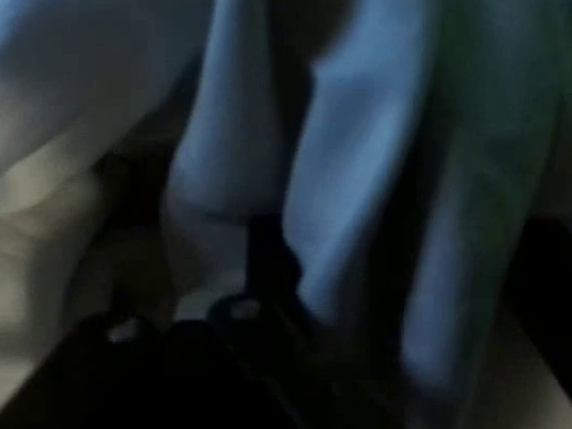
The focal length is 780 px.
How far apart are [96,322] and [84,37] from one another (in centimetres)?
4.9

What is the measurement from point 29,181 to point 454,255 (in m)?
0.080

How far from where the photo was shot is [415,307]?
5.22 inches

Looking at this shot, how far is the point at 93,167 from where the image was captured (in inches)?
6.38

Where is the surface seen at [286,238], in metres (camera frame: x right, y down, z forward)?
(0.000, 0.004, 0.135)

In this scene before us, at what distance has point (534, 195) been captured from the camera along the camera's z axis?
0.447 feet

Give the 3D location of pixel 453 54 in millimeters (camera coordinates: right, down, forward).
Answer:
(26, -25, 123)

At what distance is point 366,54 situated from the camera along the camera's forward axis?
0.383 feet

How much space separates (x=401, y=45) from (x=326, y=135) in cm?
1.8

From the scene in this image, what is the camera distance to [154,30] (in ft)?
0.458

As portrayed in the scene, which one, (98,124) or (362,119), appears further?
(98,124)

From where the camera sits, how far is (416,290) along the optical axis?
132 millimetres

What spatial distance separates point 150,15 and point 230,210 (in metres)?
0.038

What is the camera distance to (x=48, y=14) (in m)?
0.128

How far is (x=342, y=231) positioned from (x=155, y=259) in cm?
7.3

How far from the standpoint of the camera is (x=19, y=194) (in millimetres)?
149

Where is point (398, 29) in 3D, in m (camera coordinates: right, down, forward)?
(0.016, -0.027, 0.114)

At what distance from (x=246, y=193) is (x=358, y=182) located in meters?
0.022

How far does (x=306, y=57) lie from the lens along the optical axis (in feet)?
0.401

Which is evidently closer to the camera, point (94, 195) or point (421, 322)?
point (421, 322)
